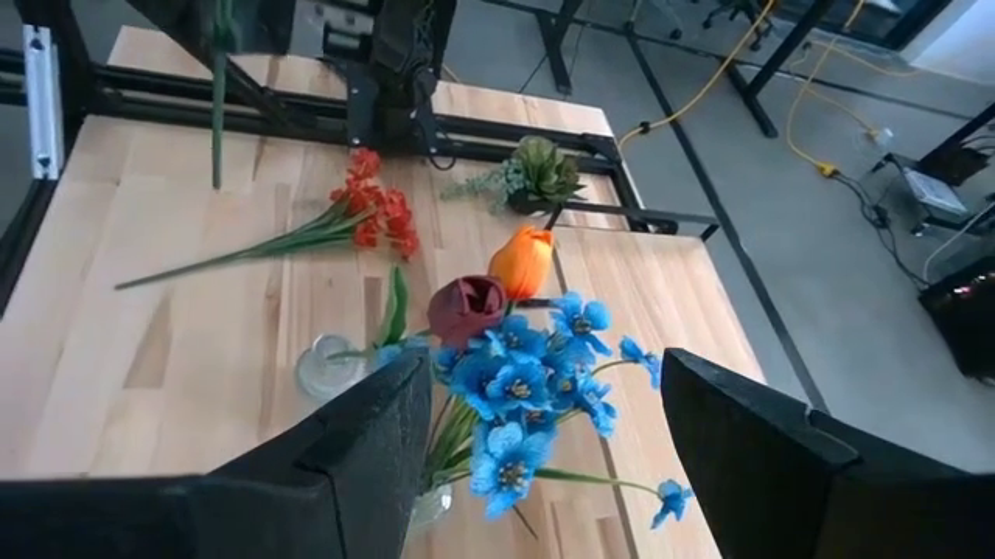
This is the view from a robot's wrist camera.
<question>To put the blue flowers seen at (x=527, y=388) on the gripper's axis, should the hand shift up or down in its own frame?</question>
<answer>The gripper should go down.</answer>
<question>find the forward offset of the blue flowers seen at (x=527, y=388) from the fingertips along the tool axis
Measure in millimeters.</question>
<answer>97 millimeters.</answer>
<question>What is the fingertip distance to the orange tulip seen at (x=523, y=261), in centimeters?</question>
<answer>My estimate: 17.2 centimeters.</answer>
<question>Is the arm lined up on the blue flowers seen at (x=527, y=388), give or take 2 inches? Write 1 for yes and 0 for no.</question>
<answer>0</answer>
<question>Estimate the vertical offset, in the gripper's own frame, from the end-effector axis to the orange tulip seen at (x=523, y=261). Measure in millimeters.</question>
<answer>Move 34 millimeters down.</answer>
